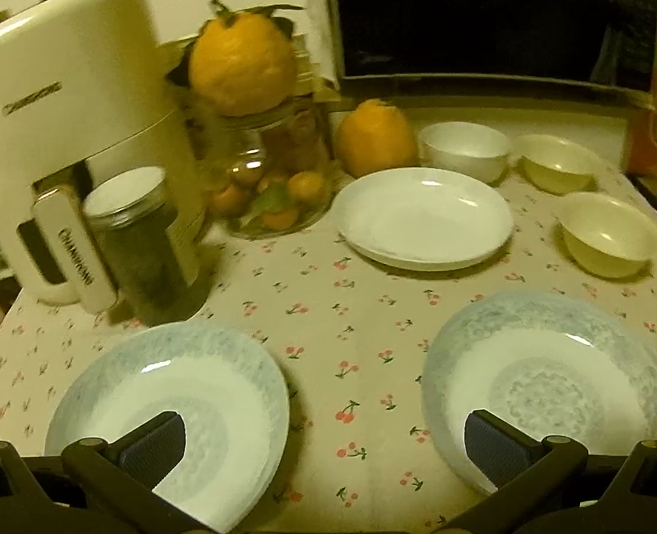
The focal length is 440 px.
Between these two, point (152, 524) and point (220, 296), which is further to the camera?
point (220, 296)

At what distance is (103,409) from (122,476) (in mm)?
233

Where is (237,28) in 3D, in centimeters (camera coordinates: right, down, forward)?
(-7.3, -20.0, 31.4)

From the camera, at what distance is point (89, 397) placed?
0.265 meters

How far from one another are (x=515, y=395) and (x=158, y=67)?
15.38 inches

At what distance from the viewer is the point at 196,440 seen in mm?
245

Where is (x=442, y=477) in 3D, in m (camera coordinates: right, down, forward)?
(0.065, 0.117, 0.217)

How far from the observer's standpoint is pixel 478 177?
0.453 meters

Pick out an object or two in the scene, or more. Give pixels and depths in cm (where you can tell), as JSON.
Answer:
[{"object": "white bowl", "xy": [465, 149]}, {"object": "plain white plate", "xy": [425, 219], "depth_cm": 42.2}, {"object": "dark jar", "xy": [137, 245], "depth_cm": 29.1}, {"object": "white kettle", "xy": [55, 134], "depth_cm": 28.4}]

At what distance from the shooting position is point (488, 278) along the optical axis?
0.350 m

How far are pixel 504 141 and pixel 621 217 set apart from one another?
17.0 centimetres

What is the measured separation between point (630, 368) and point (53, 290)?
494mm

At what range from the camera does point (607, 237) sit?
0.366 meters

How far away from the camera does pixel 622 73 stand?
1.401ft

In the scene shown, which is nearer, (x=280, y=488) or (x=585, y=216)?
(x=280, y=488)

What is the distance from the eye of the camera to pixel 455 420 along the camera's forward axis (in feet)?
0.782

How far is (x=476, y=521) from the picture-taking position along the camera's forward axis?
59 millimetres

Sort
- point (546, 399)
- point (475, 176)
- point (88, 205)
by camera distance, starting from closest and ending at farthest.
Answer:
point (546, 399) < point (88, 205) < point (475, 176)
